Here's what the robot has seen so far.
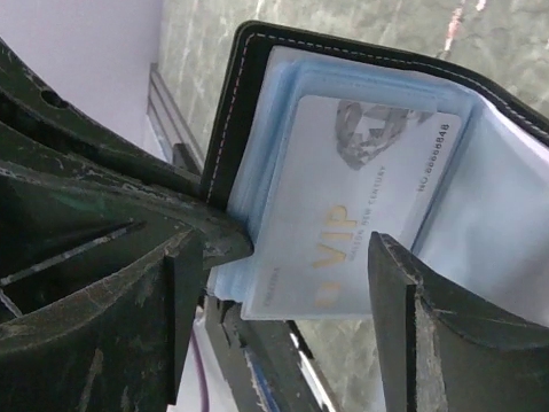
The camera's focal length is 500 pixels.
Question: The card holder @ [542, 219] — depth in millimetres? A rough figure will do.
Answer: 127

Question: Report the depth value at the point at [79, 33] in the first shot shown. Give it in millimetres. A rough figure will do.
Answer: 601

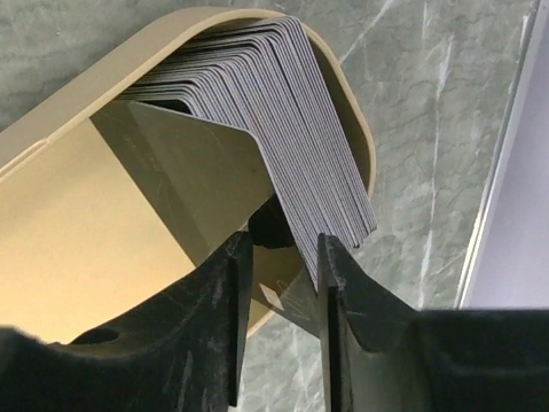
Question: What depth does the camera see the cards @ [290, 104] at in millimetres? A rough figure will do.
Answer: 144

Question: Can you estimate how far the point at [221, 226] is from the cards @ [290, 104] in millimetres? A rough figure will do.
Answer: 49

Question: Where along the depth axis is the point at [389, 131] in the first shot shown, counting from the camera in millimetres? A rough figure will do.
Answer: 148

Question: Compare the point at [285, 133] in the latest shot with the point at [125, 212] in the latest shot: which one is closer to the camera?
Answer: point at [285, 133] in the latest shot

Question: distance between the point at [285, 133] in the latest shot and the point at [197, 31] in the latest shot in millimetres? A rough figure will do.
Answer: 38

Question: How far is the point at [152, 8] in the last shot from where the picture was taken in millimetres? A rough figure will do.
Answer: 168

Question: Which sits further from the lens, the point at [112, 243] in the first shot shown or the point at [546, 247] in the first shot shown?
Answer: point at [112, 243] in the first shot shown

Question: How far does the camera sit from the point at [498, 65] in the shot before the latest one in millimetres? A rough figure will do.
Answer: 148

